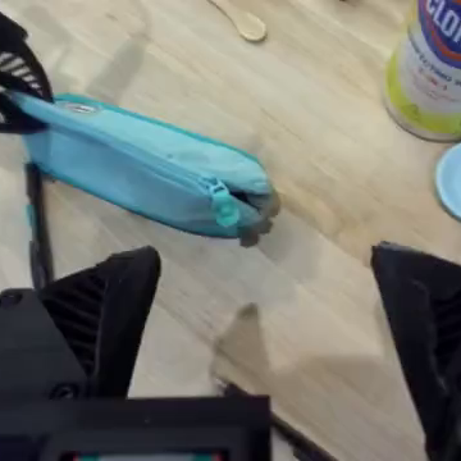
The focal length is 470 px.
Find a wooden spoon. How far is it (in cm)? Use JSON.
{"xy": [250, 26], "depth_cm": 47.0}
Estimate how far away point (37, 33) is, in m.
0.482
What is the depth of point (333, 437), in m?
0.376
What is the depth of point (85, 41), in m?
0.477
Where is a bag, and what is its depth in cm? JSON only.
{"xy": [187, 181], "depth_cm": 33.4}
